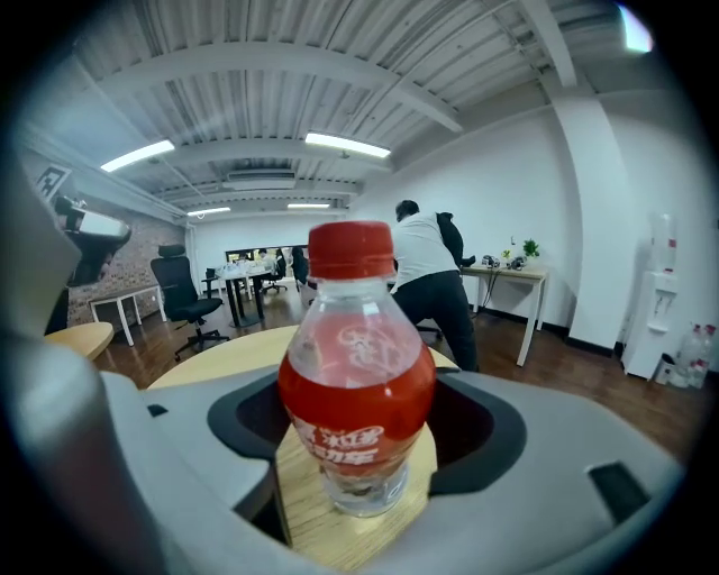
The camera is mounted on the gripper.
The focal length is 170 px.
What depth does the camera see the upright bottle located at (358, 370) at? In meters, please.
0.06

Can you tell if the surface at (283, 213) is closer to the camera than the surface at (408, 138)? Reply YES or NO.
NO.

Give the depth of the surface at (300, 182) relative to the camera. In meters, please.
3.98

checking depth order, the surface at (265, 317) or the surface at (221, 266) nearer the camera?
surface at (221, 266)

